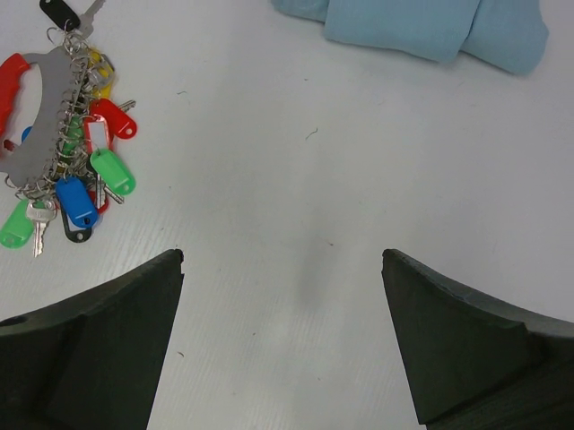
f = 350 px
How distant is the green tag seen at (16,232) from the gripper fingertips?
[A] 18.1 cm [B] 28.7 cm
B
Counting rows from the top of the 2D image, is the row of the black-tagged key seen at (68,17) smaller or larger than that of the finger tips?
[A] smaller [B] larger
A
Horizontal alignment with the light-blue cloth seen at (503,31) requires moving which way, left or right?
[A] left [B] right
B
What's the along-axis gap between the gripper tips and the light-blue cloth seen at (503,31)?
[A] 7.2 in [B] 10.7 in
B
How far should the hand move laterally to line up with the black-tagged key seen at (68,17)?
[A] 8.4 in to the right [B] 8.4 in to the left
B
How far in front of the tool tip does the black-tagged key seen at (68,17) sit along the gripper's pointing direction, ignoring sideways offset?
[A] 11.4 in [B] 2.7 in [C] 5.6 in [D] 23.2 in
A
